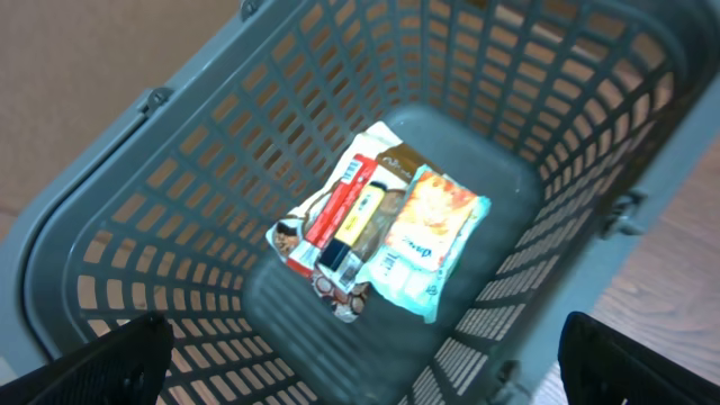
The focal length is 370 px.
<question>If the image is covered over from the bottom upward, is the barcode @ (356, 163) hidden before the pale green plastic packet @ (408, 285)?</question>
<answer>no</answer>
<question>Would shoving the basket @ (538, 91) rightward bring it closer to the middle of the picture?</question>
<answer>no</answer>
